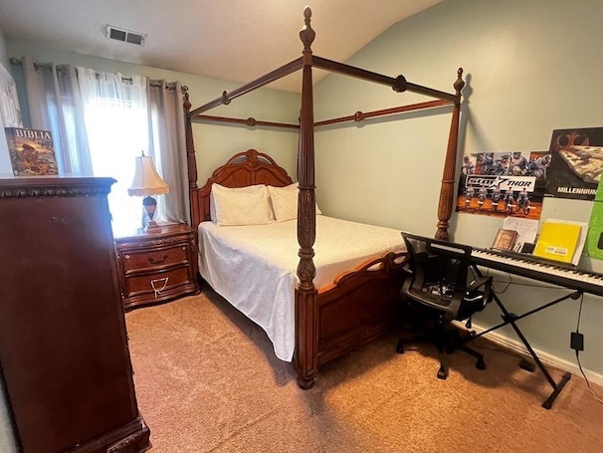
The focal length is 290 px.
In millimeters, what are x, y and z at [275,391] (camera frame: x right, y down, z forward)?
(-157, 983, 1739)

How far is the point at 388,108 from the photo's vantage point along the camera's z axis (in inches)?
113

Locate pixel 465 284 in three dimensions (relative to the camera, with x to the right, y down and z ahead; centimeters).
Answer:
(98, 35, 175)

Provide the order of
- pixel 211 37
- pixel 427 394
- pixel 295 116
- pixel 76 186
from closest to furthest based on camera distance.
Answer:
pixel 76 186
pixel 427 394
pixel 211 37
pixel 295 116

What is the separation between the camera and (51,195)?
104 cm

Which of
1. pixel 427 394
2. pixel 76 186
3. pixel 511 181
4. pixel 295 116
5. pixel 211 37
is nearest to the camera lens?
pixel 76 186

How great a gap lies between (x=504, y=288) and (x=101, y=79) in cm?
371

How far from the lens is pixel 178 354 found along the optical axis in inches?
81.6

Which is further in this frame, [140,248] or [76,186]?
[140,248]

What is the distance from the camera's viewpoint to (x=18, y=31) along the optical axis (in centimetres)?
219

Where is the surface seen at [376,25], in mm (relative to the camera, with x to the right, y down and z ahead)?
(688, -1840, 2724)

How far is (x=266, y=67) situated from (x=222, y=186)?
134 cm

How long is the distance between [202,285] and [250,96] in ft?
7.37

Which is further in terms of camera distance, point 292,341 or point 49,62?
point 49,62

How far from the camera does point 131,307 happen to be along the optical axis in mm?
2665

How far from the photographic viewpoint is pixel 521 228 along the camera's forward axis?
2.07 m

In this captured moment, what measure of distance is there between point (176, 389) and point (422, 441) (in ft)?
4.52

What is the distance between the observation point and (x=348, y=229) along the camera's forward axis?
2788 millimetres

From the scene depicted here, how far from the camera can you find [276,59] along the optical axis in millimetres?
3019

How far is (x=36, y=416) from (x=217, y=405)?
2.63ft

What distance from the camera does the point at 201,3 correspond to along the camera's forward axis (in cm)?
218

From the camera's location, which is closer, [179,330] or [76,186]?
[76,186]

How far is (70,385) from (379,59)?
3309mm
